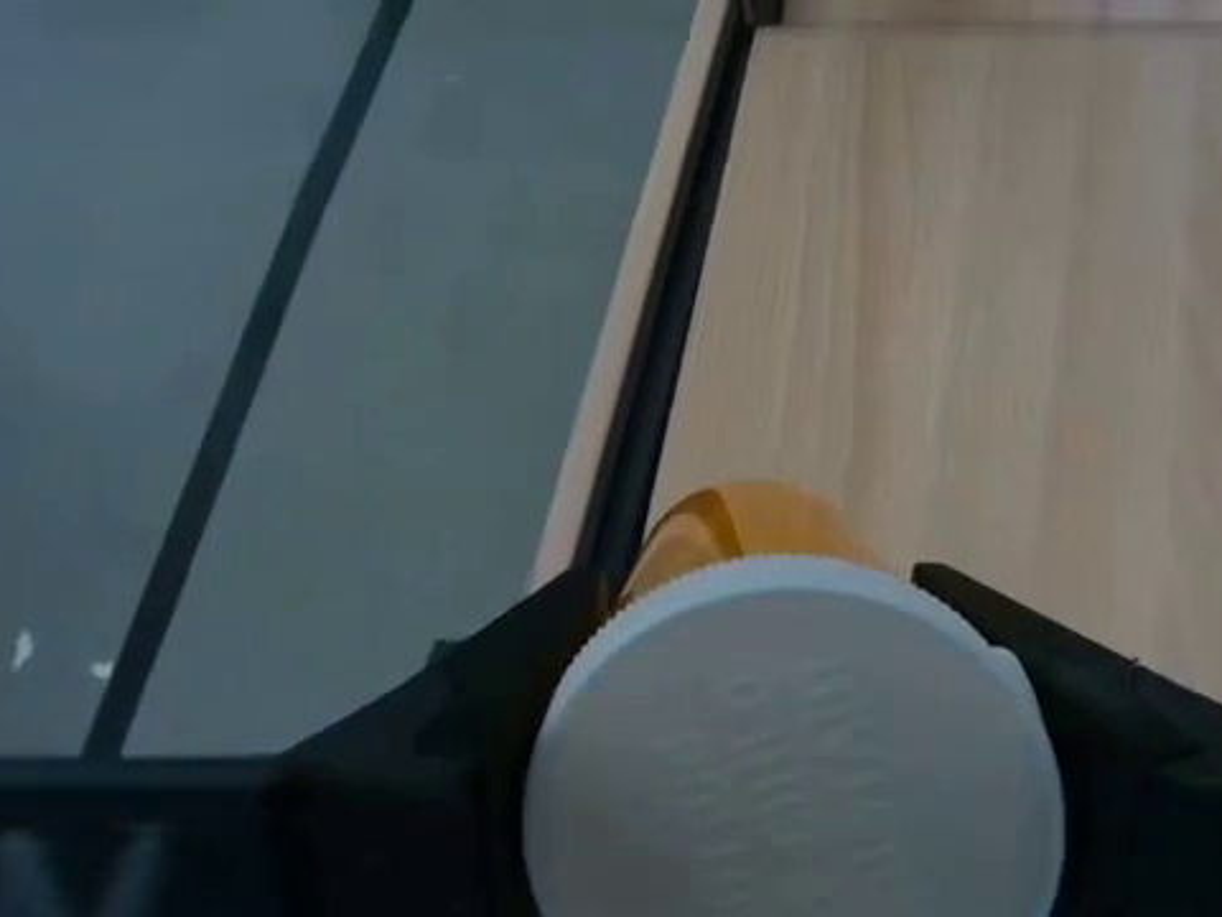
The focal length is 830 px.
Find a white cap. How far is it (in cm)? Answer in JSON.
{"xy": [795, 765], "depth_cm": 6.5}
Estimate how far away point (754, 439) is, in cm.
25.8
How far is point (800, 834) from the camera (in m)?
0.07
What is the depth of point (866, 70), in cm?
28.8
